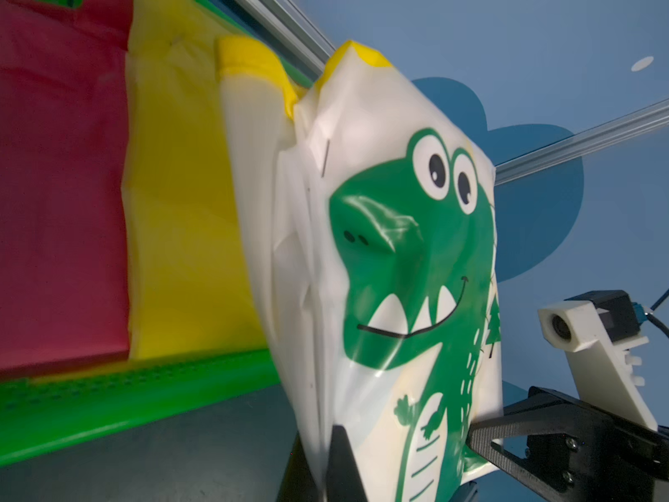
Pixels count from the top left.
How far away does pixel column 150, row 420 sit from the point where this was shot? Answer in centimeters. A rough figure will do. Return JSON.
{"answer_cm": 14}
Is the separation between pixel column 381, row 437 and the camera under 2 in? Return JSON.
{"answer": false}
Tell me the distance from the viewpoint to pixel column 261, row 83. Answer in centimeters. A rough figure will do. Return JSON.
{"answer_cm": 8}
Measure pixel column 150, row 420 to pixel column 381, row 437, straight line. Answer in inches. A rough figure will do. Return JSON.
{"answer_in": 5}
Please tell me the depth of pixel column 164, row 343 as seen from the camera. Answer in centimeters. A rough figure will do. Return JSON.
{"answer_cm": 17}
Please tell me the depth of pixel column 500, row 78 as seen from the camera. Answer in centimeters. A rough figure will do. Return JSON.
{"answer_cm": 49}
